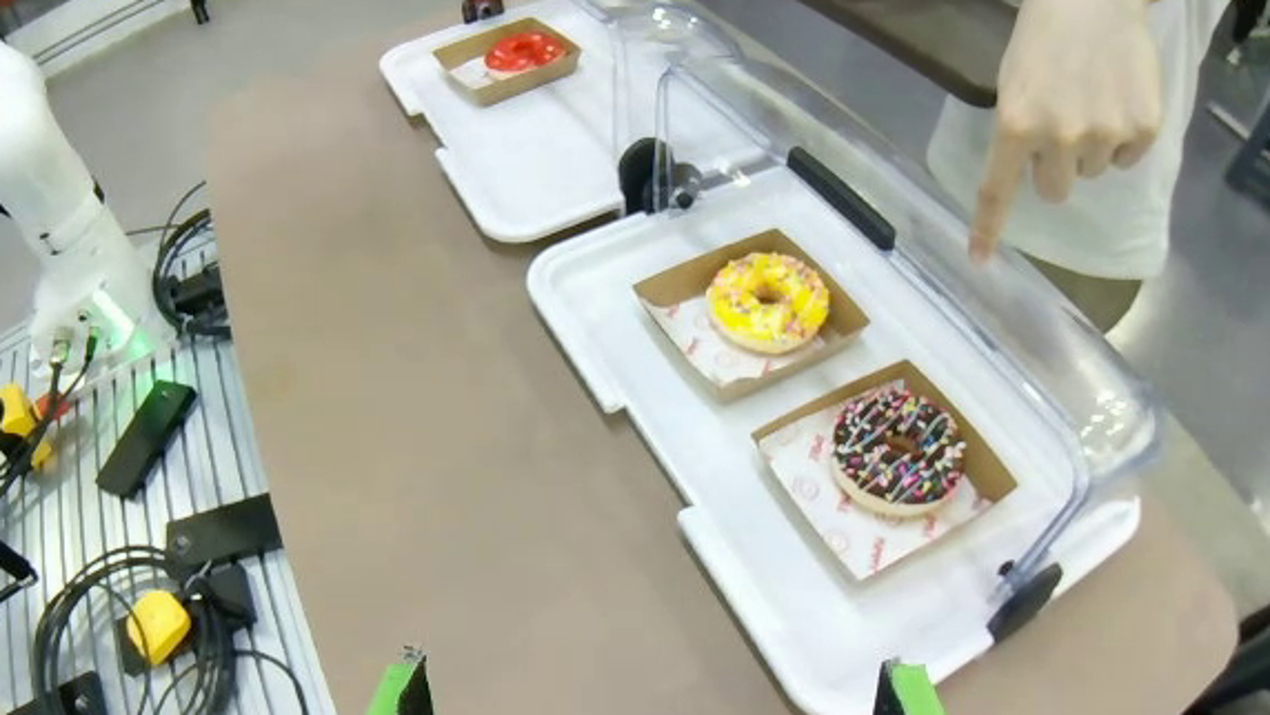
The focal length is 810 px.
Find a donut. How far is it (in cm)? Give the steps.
Location: (769, 300)
Edge pixels: (709, 304), (829, 304)
Apparent size = 829 - 709 = 120 px
Real size: about 9.3 cm
Distance from the camera = focal length * real size / apparent size = 810 * 9.3 / 120 = 62.8 cm
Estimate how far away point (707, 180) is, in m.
0.724
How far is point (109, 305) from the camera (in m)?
0.842
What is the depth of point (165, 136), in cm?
257.5
